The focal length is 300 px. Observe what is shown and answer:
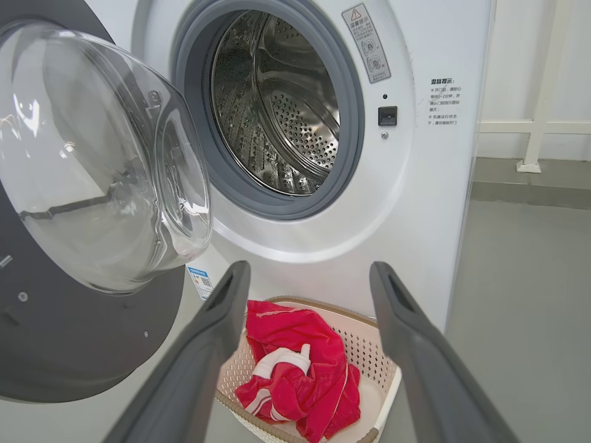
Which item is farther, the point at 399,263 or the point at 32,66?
the point at 399,263

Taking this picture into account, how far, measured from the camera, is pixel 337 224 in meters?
0.502

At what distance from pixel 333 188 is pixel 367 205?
58 millimetres

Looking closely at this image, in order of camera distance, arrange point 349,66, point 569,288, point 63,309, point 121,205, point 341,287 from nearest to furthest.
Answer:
point 63,309 < point 121,205 < point 349,66 < point 341,287 < point 569,288

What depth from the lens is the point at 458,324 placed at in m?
0.656

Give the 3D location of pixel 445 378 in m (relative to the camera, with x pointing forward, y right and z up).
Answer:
(0.064, 0.033, -0.035)

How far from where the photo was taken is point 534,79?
41.83 inches

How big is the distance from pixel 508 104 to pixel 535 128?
13.2cm

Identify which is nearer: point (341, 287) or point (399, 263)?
point (399, 263)

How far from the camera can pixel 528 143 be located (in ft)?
3.671

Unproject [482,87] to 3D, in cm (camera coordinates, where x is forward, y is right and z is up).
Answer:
(31.5, 19.1, 13.8)

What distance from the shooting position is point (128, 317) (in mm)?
323

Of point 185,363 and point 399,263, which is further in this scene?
point 399,263

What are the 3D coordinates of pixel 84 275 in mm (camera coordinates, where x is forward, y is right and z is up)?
(270, -192, -49)

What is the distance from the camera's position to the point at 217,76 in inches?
24.36

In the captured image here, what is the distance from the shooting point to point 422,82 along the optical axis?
0.334 meters

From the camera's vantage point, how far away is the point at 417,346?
0.073 m

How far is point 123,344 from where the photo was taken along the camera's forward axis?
30.7 centimetres

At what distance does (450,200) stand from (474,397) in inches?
14.13

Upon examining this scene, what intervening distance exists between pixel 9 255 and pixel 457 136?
42.3cm

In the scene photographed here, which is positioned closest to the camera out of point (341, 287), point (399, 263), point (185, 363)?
point (185, 363)

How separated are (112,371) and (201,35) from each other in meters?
0.472

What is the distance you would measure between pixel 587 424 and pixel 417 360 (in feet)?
2.135
